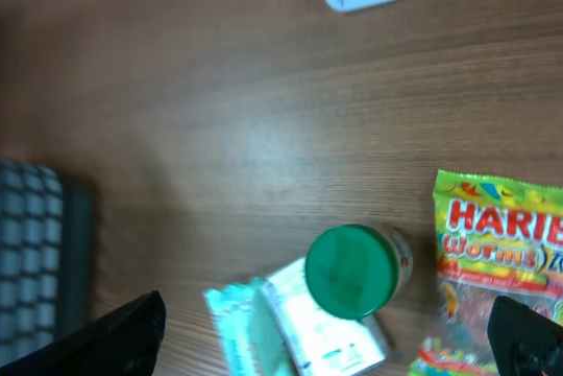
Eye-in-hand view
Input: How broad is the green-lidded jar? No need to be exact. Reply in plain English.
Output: roughly 7 cm
